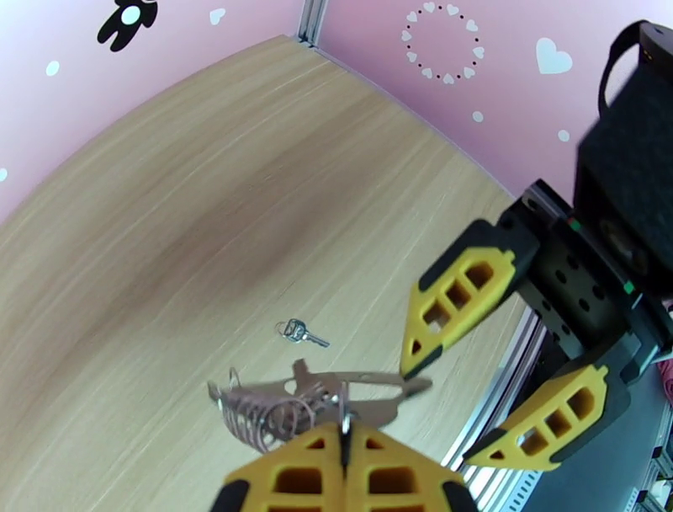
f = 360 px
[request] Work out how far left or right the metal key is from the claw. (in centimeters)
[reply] left: 5.5 cm
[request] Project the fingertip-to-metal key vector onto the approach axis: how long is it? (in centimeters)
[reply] 26.0 cm
